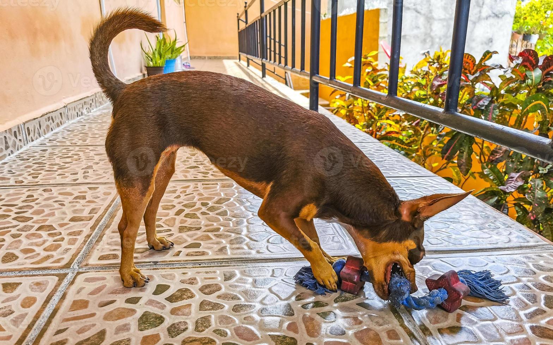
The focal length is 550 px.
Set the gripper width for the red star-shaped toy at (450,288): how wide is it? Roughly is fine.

about 0.05 m

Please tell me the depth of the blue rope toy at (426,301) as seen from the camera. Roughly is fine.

about 0.66 m

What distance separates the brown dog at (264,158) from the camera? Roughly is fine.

about 0.73 m

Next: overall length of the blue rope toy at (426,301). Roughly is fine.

about 0.27 m

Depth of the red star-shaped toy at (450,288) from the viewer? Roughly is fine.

about 0.66 m

